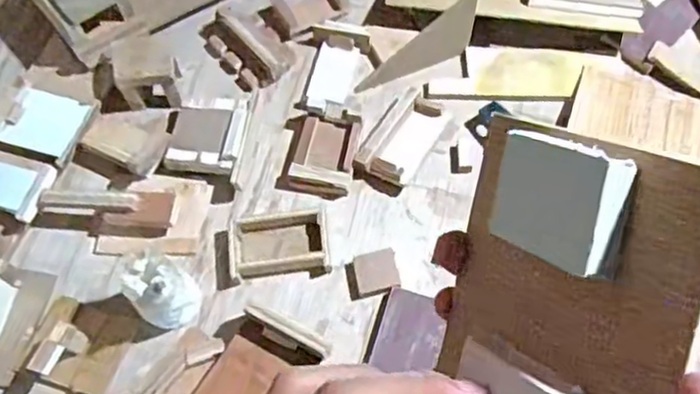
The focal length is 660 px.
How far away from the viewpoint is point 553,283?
23.1 centimetres

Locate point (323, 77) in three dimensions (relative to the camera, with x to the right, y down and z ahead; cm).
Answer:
(-3.5, -16.8, 92.5)

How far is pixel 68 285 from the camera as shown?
82.8 centimetres

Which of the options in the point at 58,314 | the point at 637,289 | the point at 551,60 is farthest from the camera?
the point at 551,60

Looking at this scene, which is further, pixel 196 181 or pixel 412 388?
pixel 196 181

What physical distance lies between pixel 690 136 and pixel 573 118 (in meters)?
0.157

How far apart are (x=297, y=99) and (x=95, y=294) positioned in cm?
34.9

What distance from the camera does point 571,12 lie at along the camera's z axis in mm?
928

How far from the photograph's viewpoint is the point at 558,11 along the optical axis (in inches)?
36.68

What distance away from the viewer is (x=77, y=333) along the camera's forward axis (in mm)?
766

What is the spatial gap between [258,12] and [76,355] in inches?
19.79

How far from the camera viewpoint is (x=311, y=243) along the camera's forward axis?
82.5 cm

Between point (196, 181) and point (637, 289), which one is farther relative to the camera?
point (196, 181)

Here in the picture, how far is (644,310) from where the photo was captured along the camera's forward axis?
197 millimetres

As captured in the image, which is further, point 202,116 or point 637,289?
point 202,116

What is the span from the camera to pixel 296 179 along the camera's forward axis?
83.8 cm

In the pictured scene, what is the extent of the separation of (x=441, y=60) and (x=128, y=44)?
1.387 ft

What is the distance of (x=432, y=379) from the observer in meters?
0.229

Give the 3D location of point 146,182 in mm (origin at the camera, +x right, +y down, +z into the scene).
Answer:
(-248, -19, 852)

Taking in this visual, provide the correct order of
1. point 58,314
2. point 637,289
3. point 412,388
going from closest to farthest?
point 637,289, point 412,388, point 58,314

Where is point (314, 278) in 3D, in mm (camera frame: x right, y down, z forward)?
(-42, 100, 822)

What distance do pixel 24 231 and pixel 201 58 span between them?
314 millimetres

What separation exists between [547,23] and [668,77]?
0.194 metres
